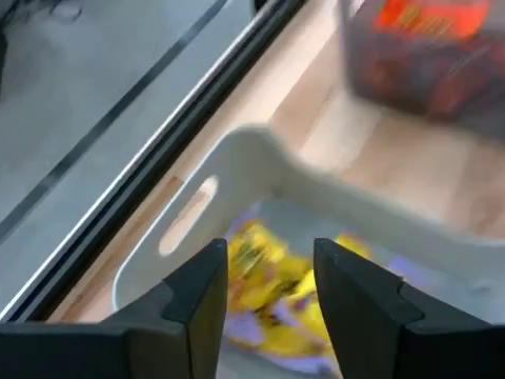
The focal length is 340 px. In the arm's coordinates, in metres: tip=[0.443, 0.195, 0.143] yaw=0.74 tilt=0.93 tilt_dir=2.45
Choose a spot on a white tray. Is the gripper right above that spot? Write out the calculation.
White tray: at (503, 278)
Spot straight below the gripper: (294, 323)
Error right in the picture ≈ 0.111 m
Error up in the picture ≈ 0.014 m
Picture right, in the arm's axes = (cos(yaw), sin(yaw)) = (cos(0.74), sin(0.74)) = (0.738, 0.674)
Picture up, in the arm's axes = (-sin(yaw), cos(yaw)) = (-0.674, 0.738)
Move = error right × picture right + error up × picture up = 0.111 × (0.738, 0.674) + 0.014 × (-0.674, 0.738) = (0.072, 0.085) m
Goal = tip + move = (0.443, 0.195) + (0.072, 0.085) = (0.515, 0.280) m
Length of the move = √(0.072² + 0.085²) = 0.111 m
Lined up (within 0.02 m)? 0.111 ≥ 0.02, so no
